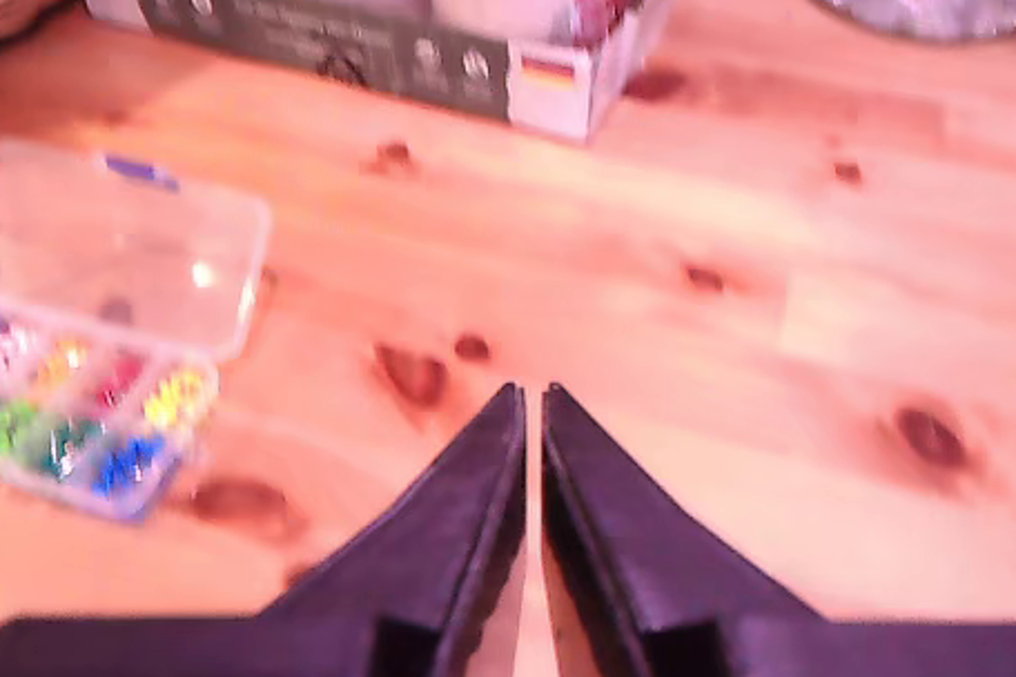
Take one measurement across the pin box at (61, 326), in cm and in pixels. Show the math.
Actual span: about 13.0 cm
Opposite edges: (4, 480), (123, 160)
Apparent span = sqrt((123 - 4)^2 + (480 - 160)^2) = 341 px
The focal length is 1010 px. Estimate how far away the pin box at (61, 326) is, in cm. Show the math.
Depth = focal length * actual span / apparent span = 1010 * 13.0 / 341 = 38.5 cm
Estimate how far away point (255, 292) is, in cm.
43.3
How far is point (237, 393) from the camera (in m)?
0.396
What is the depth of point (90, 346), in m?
0.401
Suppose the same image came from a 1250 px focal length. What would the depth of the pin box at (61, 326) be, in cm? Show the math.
Depth = focal length * actual span / apparent span = 1250 * 13.0 / 341 = 47.7 cm
